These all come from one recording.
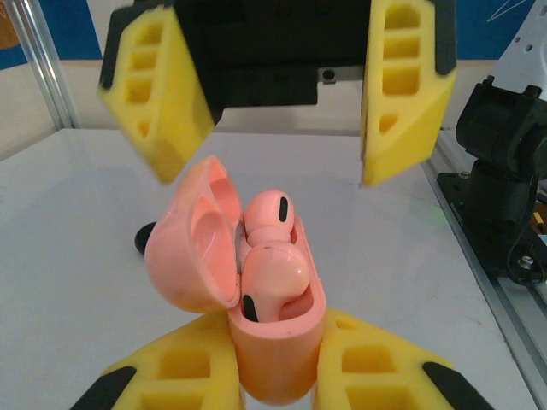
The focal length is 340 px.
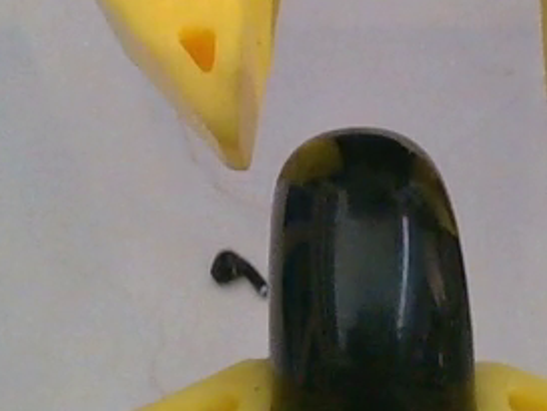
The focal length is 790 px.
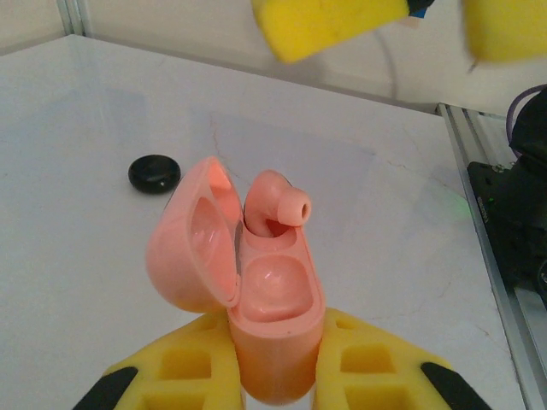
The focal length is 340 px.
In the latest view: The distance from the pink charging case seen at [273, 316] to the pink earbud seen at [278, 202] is 3.6 centimetres.
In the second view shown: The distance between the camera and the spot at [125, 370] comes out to 36.1 centimetres.
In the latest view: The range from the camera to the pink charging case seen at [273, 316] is 7.5 centimetres.
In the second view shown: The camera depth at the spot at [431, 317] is 7.2 centimetres.
